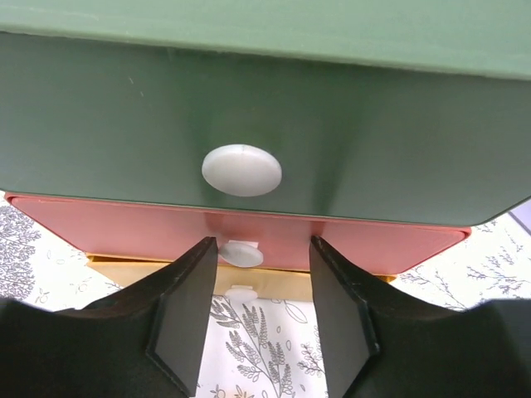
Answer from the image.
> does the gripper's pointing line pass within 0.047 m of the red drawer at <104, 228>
no
